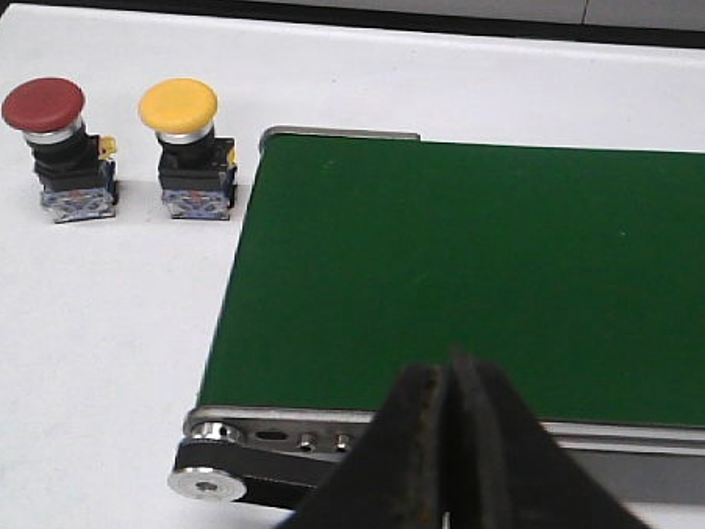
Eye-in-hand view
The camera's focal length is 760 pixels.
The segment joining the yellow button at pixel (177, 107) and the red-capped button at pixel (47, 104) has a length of 6.2 cm.
